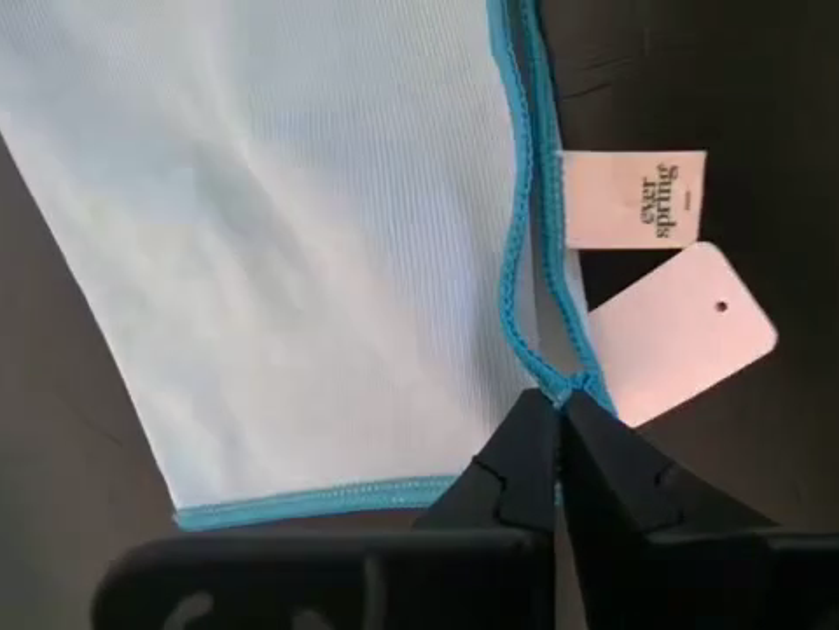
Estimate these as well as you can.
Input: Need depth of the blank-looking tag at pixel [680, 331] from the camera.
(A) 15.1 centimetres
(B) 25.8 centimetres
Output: A
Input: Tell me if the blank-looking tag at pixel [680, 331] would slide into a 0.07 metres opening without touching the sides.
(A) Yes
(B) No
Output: A
